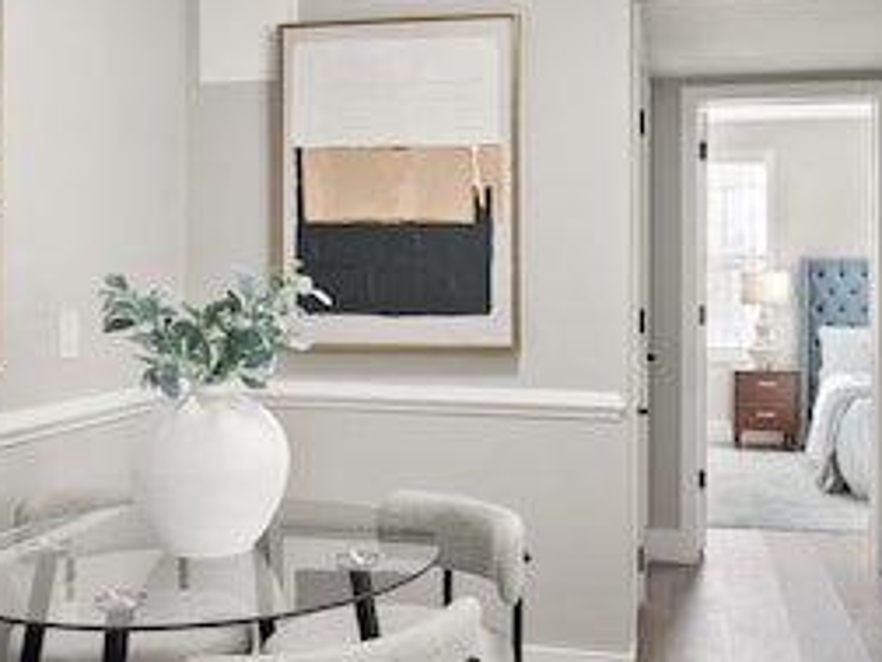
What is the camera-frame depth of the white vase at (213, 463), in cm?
201.8
